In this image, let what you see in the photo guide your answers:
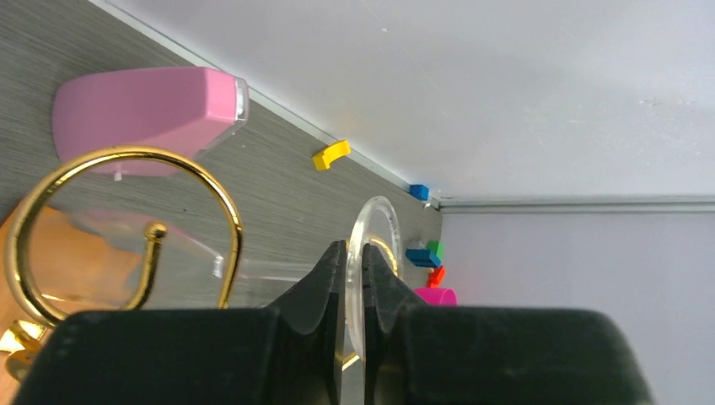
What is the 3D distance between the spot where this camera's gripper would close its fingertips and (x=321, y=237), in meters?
0.507

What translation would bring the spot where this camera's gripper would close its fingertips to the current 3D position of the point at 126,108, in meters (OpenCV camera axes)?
(-0.185, -0.096, 0.146)

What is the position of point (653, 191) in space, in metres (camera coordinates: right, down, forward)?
(0.613, -0.025, 0.745)

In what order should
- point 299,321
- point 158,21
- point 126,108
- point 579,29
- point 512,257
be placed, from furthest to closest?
point 512,257
point 158,21
point 579,29
point 126,108
point 299,321

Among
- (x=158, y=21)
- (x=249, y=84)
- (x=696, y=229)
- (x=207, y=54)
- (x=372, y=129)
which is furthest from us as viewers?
(x=696, y=229)

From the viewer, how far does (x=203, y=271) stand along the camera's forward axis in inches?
18.11

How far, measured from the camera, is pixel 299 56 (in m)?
0.456

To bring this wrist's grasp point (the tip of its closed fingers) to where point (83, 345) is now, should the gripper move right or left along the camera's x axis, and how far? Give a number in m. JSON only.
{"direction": "left", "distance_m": 0.021}

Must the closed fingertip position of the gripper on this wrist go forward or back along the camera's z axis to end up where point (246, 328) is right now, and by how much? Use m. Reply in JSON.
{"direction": "back", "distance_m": 0.115}

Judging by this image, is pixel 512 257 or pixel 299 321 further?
pixel 512 257

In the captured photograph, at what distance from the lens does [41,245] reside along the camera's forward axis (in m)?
0.335

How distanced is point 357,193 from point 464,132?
23.7 cm

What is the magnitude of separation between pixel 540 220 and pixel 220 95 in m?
0.876

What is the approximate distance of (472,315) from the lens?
0.110ft

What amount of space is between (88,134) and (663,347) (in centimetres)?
101.1

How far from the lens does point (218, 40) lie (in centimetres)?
44.2

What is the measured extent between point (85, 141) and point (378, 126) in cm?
41.7

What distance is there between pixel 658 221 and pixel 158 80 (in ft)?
3.162

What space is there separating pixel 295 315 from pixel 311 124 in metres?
0.583

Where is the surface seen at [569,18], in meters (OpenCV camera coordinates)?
(0.201, -0.175, 0.342)

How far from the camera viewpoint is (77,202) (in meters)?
0.358

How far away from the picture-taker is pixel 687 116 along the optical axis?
1.562 feet

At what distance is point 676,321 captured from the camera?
2.384 ft

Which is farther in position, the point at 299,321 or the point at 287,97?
the point at 287,97

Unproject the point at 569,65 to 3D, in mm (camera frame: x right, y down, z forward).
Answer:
(240, -156, 409)

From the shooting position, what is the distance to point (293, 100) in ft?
1.862

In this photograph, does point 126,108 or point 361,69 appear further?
point 361,69
